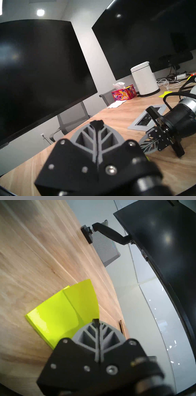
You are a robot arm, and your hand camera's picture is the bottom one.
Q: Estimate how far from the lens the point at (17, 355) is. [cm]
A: Roughly 6.5 cm from the viewpoint.
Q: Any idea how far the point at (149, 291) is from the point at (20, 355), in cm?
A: Roughly 307.8 cm in a straight line.
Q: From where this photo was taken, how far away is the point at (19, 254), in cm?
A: It's 9.8 cm away.
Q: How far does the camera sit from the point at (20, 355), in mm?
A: Roughly 68 mm from the viewpoint.
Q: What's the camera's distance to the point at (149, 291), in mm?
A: About 2711 mm from the camera.
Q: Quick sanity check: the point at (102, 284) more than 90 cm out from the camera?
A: no
